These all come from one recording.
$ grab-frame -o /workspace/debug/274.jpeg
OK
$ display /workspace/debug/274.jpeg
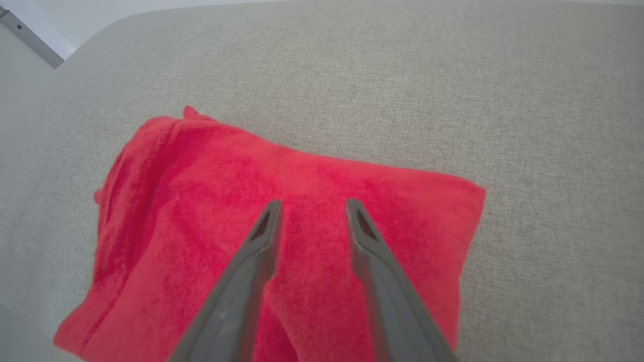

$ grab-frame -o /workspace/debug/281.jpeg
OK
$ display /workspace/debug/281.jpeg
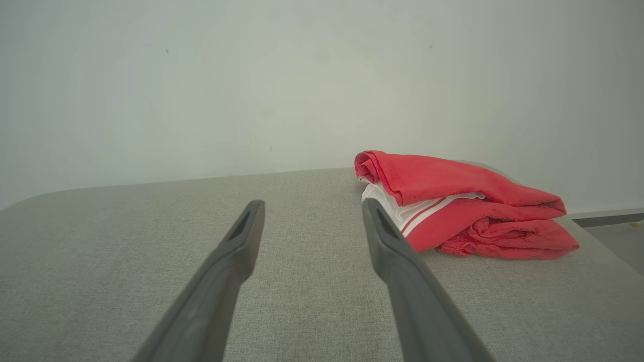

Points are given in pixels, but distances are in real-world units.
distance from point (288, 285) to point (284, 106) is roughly 18.5 in
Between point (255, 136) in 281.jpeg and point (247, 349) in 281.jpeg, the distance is 20.7 in.
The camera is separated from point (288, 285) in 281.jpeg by 10.0 in.
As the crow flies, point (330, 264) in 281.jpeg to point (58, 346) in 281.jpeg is 10.6 in.
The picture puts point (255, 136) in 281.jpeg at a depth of 24.9 in.
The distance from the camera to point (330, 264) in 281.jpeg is 10.8 in.
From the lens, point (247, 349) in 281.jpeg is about 8.1 in away.
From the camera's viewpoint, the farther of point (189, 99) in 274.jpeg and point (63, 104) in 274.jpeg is point (63, 104) in 274.jpeg.
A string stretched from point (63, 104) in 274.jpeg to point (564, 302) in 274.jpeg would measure 22.0 in.
